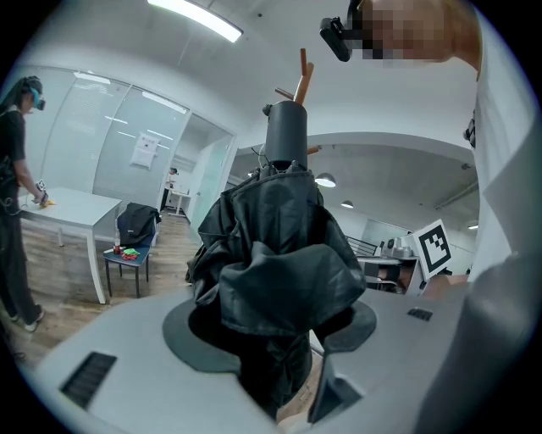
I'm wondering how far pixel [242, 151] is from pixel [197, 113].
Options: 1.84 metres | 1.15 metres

1.15 metres

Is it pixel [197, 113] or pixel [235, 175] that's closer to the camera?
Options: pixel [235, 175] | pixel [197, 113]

pixel [197, 113]

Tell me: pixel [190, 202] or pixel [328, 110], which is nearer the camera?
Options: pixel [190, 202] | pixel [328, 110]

pixel [328, 110]

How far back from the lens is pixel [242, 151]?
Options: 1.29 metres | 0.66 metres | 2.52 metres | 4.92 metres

2.52 metres

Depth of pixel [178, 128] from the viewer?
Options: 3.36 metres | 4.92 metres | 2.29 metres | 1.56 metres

1.56 metres

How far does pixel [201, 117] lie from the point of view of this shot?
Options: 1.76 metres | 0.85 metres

1.76 metres

